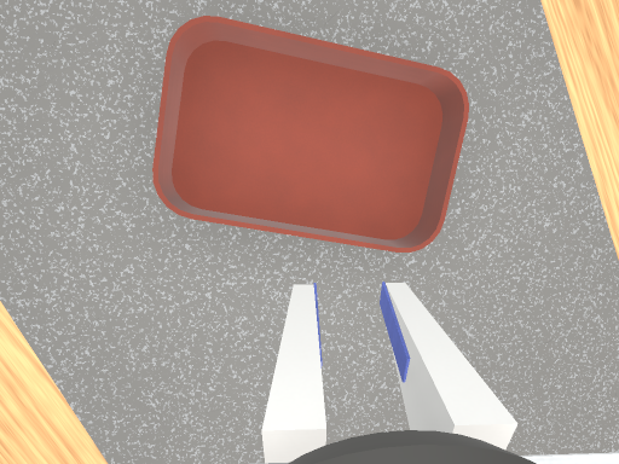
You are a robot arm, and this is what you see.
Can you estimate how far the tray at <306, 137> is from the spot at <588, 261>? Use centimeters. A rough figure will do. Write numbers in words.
Nineteen centimetres.
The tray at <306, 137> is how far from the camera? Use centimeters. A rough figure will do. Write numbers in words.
Twenty centimetres.
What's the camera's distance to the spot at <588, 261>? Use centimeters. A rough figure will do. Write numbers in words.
Twenty-three centimetres.
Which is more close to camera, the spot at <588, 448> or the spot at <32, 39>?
The spot at <32, 39>.
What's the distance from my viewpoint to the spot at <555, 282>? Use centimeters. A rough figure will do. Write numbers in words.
Twenty-three centimetres.
